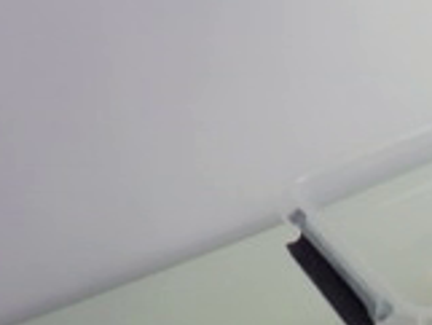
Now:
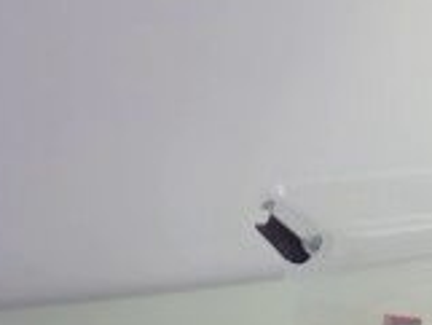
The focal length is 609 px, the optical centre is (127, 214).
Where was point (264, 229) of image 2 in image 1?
[294, 249]
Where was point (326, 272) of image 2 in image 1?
out of view
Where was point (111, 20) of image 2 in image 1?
out of view
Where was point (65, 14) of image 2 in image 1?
out of view
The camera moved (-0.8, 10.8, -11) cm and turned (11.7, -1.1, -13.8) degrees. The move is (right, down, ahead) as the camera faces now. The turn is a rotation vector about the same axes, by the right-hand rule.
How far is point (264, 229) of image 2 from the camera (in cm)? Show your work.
Match in image 1: (294, 249)
Lens distortion: too large to triangulate
Estimated depth ~ 44.4 cm
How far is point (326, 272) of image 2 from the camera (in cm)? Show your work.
Match in image 1: out of view, so can't triangulate
Estimated depth ~ 35.7 cm
